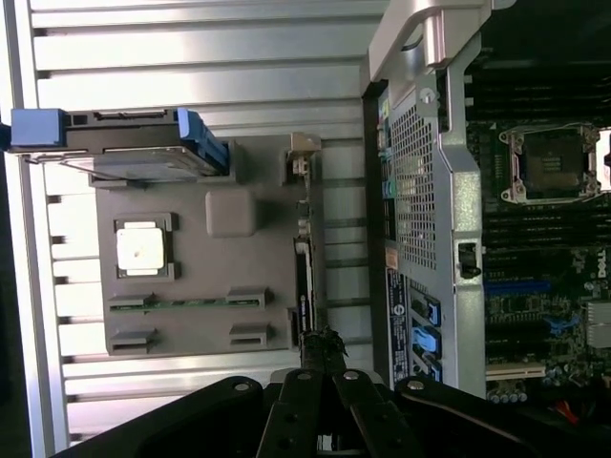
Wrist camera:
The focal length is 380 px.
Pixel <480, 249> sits 21 cm from the camera.
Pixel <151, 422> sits 8 cm from the camera.
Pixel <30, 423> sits 38 cm from the camera.
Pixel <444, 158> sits 21 cm from the camera.
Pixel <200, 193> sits 36 cm from the camera.
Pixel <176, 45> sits 36 cm from the camera.
